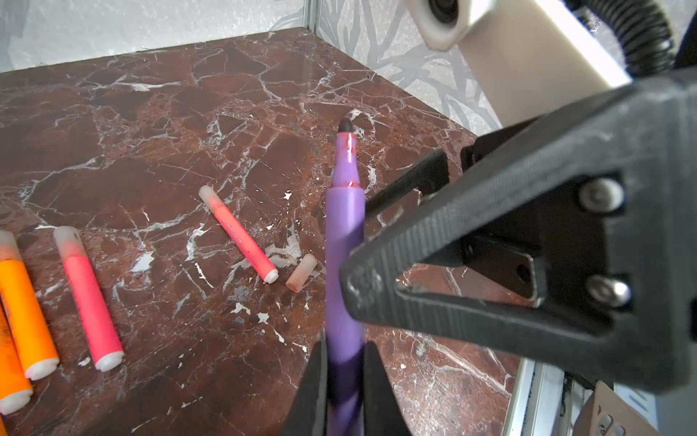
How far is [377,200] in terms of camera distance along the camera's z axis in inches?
5.32

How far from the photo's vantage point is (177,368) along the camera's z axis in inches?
7.54

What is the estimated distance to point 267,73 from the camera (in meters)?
0.475

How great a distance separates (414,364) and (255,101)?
42.4 centimetres

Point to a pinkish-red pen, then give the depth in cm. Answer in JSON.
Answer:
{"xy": [241, 236], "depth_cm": 25.2}

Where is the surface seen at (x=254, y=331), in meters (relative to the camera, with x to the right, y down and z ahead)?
(-0.083, 0.095, 0.218)

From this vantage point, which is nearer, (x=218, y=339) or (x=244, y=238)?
(x=218, y=339)

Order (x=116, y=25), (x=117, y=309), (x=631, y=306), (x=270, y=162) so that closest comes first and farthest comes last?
1. (x=631, y=306)
2. (x=117, y=309)
3. (x=270, y=162)
4. (x=116, y=25)

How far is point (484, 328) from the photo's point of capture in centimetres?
6.6

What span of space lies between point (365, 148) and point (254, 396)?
336 millimetres

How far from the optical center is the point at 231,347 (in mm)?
207

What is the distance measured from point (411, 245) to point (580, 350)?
49 mm

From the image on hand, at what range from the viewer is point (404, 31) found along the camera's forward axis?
0.572 metres

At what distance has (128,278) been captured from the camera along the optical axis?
8.69 inches

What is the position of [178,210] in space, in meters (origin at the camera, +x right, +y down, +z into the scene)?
(-0.187, -0.006, 0.269)

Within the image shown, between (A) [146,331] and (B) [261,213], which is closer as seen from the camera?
(A) [146,331]

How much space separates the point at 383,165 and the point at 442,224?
1.106 ft

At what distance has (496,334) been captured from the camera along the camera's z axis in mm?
66
